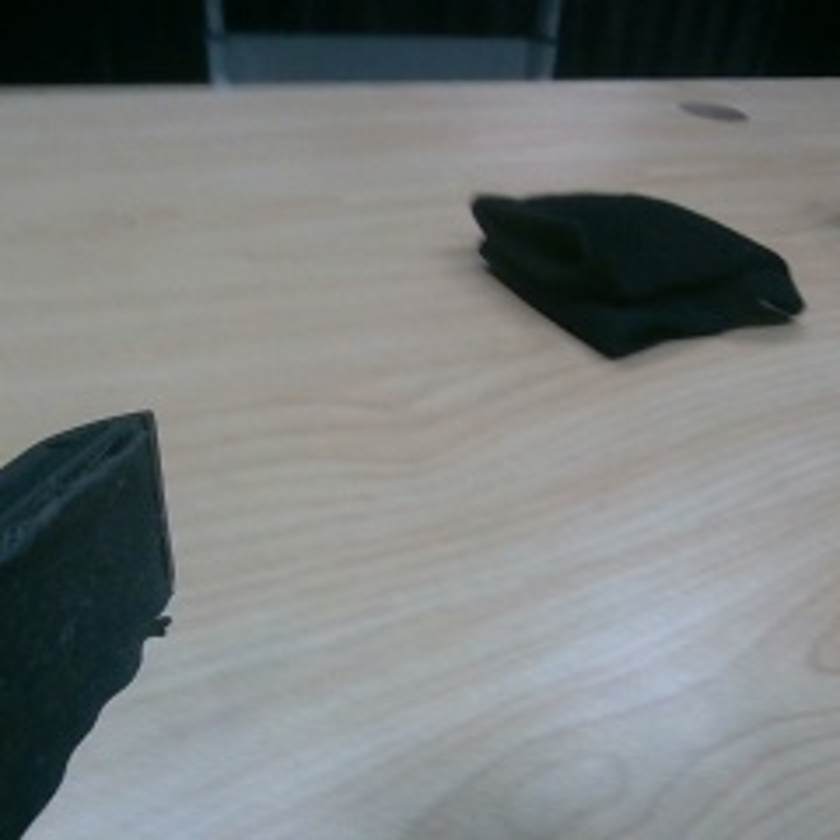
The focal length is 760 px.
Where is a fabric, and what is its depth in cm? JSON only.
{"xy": [628, 271], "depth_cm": 27.3}
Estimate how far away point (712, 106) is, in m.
0.570
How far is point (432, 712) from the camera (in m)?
0.148
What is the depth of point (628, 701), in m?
0.154
